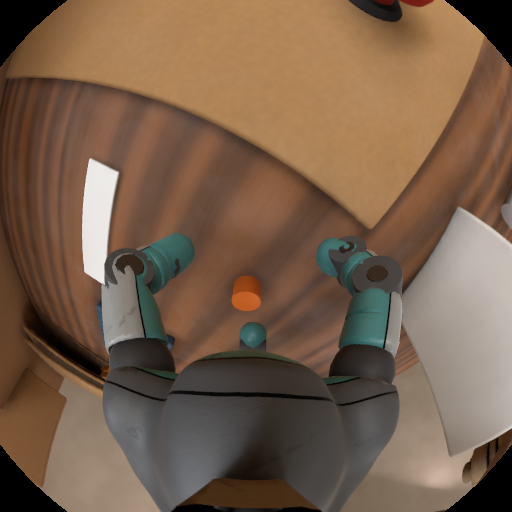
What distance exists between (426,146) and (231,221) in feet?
0.486

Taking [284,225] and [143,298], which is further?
[284,225]

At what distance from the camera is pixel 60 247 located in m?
0.139

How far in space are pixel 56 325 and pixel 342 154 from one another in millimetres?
618

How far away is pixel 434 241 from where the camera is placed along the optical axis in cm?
12.6

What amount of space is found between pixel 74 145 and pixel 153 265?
13.7 cm

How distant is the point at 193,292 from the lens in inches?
6.41

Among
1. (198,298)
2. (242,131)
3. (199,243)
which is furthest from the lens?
(198,298)

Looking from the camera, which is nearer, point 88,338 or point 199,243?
point 199,243

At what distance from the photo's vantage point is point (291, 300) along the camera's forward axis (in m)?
0.165

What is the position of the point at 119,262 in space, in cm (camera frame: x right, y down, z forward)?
(-5.5, 0.3, 6.4)

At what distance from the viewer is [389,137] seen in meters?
0.079

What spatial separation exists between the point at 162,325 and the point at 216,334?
15.0 cm

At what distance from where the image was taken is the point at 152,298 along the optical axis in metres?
0.066

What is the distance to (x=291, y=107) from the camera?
77 millimetres

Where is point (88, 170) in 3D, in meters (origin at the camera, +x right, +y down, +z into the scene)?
(-0.128, -0.065, 0.096)

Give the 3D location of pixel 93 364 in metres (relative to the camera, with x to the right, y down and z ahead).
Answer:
(-0.470, 0.314, 0.347)

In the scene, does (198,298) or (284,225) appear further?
(198,298)

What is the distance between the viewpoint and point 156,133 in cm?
9.1

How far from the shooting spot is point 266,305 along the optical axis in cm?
16.9

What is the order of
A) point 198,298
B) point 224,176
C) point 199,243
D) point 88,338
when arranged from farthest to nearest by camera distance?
point 88,338 → point 198,298 → point 199,243 → point 224,176

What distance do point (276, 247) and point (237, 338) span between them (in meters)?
0.125

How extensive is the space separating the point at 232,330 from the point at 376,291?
0.163 metres
